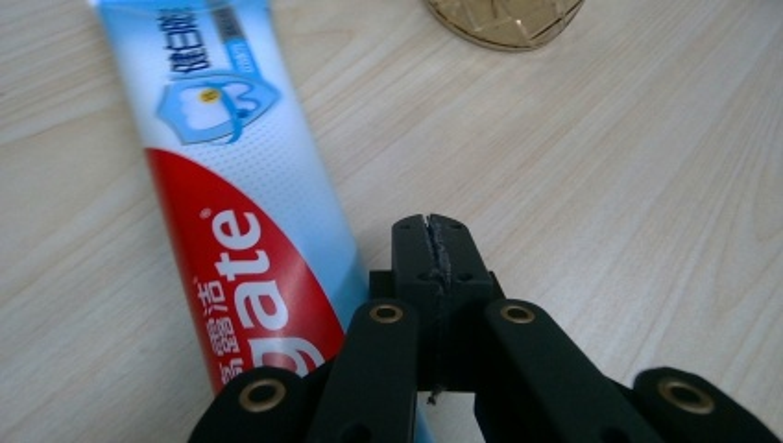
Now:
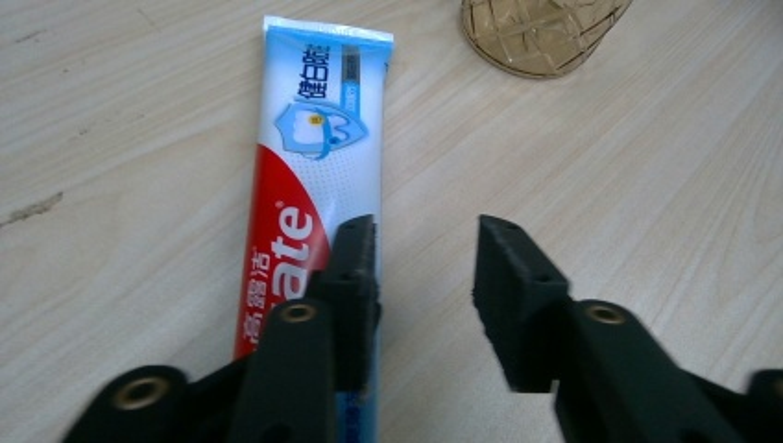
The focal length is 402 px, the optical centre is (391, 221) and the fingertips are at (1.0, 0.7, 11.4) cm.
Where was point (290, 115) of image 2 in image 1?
[174, 99]
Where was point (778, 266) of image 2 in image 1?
[779, 268]
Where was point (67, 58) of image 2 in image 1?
out of view
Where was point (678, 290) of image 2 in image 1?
[672, 300]
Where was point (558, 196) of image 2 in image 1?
[534, 189]
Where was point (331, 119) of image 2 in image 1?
[229, 89]
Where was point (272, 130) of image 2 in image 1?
[157, 125]
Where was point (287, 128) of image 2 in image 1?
[175, 116]
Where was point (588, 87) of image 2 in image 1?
[566, 61]
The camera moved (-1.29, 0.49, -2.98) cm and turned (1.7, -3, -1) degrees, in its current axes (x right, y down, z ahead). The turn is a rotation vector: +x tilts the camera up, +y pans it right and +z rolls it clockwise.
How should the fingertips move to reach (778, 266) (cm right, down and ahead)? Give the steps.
Match in image 1: (779, 268)
Lens distortion: small
Without the rotation = (779, 268) rotated by (-1.7, 3, 1) degrees = (823, 290)
Parallax in x = 823 - 778 = 45 px
Pixels from centre = 823 - 391 = 432 px
Depth = (focal length * move right - pixels from centre * move ahead) / parallax = (402 * (-1.29) - 432 * (-2.98)) / 45 = (-518.58 - (-1287.36)) / 45 = 768.78 / 45 = 17.1 cm
Right of the camera = (x - centre x) * depth / focal length = (778 - 391) * 17.1 / 402 = 16.5 cm
Down from the camera = (y - centre y) * depth / focal length = (266 - 221) * 17.1 / 402 = 1.9 cm
Offset = (right, down, depth) - fingertips = (16.5, 1.9, 17.1) - (1.0, 0.7, 11.4) = (15.5, 1.2, 5.7) cm
Between the fingers? no
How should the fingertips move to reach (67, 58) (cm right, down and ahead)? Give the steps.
Match in image 1: out of view, so can't triangulate
Depth by eye: about 16.8 cm
Right of the camera: about -13.7 cm
Down from the camera: about -6.9 cm
Offset = (right, down, depth) - fingertips = (-13.7, -6.9, 16.8) - (1.0, 0.7, 11.4) = (-14.7, -7.6, 5.4) cm
Between the fingers? no
